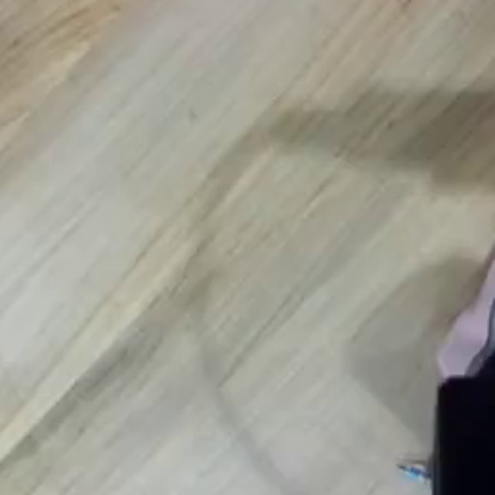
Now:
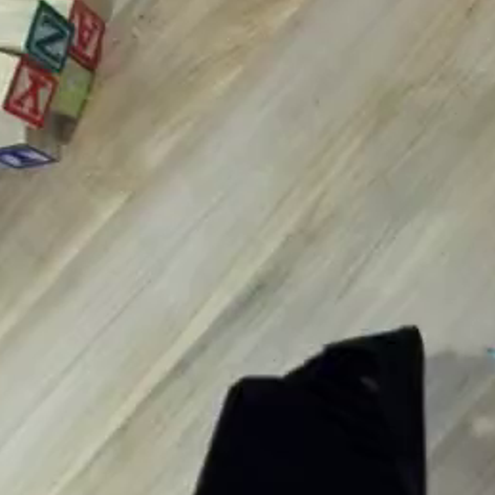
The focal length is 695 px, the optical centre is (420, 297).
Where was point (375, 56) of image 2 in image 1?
[274, 52]
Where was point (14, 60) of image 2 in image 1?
out of view
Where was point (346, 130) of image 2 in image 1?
[234, 158]
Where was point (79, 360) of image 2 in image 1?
out of view
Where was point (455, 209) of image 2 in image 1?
[374, 281]
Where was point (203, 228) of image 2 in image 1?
[45, 272]
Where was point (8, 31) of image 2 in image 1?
out of view
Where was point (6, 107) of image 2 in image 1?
out of view
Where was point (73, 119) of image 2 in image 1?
out of view
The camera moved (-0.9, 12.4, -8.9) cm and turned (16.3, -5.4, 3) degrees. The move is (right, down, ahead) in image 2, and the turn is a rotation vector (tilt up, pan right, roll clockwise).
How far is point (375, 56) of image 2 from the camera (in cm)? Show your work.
Same point in image 1: (274, 52)
Lens distortion: small
Corrected for the turn = (274, 52) rotated by (-16.3, 5.4, -3) degrees = (341, 267)
Parallax in y = 267 − 56 = 211 px
Pixels from centre = 267 − 297 = -30 px
Depth = (focal length × move down − pixels from centre × move ahead) ÷ parallax = (695 × 12.4 − (-30) × (-8.9)) ÷ 211 = (8618 − 267) ÷ 211 = 8351 ÷ 211 = 39.6 cm
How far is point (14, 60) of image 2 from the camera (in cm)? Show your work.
Same point in image 1: out of view, so can't triangulate
Estimated depth ≈ 36.5 cm
